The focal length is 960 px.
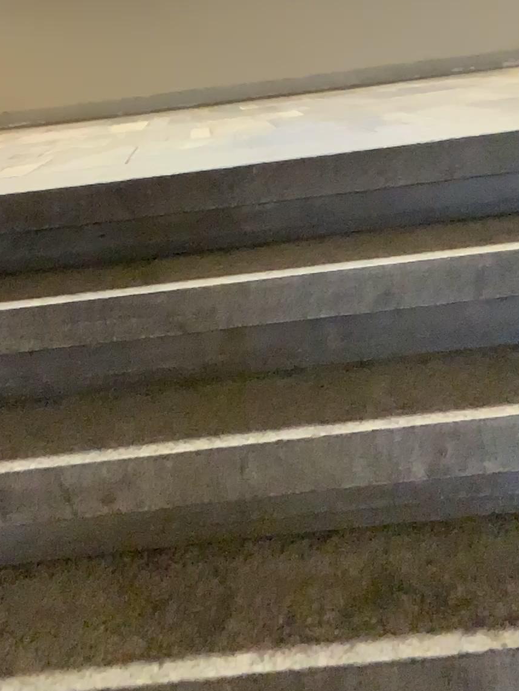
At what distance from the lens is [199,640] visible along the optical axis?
1.19 meters

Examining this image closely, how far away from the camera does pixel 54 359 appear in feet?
5.24

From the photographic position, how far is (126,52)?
186 inches

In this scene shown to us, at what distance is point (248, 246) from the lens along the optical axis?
181cm

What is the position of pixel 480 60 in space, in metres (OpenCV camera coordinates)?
(1.09, -1.41, 4.78)

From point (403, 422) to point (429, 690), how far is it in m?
0.36

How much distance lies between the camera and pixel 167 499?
1.38 m

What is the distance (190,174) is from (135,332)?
0.41 meters

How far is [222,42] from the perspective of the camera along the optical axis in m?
4.75

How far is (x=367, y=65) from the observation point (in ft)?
15.8

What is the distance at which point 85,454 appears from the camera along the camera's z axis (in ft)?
4.46

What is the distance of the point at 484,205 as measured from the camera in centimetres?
185

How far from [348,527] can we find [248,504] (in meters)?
0.15

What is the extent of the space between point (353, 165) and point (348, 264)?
0.36m

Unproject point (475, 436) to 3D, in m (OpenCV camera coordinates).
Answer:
(0.30, 0.13, 1.36)

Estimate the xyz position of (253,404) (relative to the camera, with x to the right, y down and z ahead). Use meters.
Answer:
(-0.01, 0.09, 1.49)
